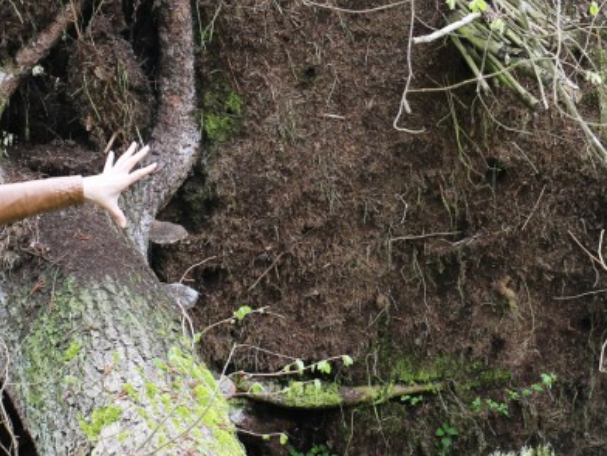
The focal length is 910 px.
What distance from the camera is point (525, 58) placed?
5.38 m

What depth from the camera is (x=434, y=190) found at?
19.1ft

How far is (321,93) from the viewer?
5.55m

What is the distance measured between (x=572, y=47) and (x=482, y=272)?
4.74 ft

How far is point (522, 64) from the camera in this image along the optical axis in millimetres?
5296

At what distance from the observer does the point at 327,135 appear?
5.60 metres

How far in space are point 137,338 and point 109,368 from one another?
8.3 inches

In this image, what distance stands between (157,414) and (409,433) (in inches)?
108

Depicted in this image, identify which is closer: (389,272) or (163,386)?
(163,386)

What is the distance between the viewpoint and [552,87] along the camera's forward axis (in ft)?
18.3

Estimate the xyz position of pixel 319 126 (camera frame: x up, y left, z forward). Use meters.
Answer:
(0.61, -0.08, 5.58)

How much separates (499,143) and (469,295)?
98cm

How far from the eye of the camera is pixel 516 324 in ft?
20.0

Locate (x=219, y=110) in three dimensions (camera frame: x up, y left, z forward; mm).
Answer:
(703, 510, 5477)

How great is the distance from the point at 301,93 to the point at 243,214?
80cm

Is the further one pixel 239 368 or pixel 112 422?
pixel 239 368

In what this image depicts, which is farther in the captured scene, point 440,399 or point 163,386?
point 440,399

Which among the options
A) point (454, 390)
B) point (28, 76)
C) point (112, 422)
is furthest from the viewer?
point (454, 390)

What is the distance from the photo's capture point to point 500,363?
6113mm

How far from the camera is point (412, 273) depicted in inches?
234

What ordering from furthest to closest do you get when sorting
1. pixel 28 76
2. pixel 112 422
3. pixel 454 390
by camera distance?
pixel 454 390 > pixel 28 76 > pixel 112 422

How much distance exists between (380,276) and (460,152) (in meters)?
0.89

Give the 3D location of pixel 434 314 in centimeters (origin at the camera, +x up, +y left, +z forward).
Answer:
(-53, -78, 600)
